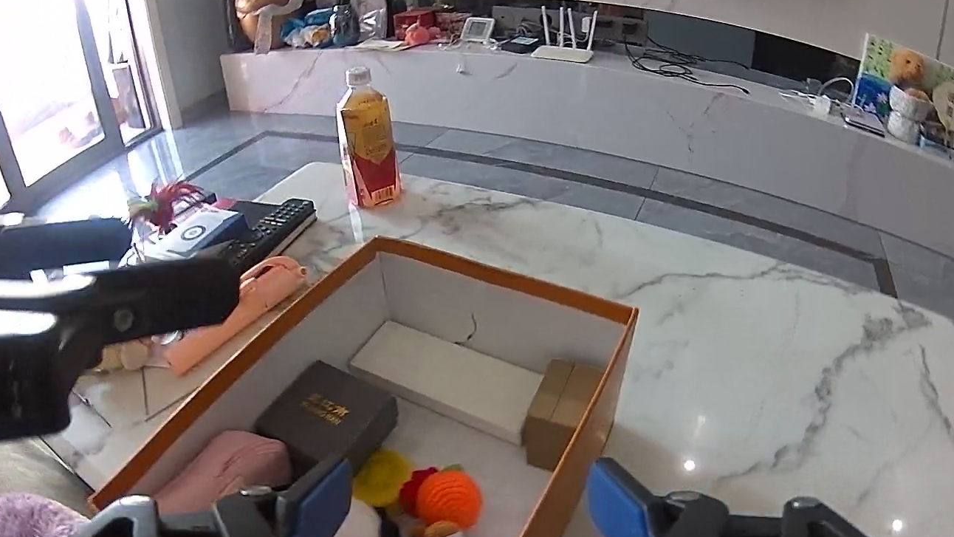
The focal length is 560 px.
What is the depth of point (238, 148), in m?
2.031
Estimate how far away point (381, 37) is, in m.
2.015
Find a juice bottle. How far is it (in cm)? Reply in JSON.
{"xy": [369, 148], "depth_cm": 65.3}
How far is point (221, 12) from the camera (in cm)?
223.0
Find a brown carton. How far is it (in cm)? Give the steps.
Pixel: (559, 410)
Edges: (530, 465), (580, 361)
Size in pixels = √((580 - 530)² + (465 - 361)²) = 115 px
True size ≈ 8.3 cm
Distance = focal length × true size / size in pixels = 560 × 8.3 / 115 = 40.4 cm
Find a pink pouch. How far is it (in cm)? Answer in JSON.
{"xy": [223, 472], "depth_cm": 30.8}
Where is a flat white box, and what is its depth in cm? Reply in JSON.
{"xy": [445, 376], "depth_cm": 44.4}
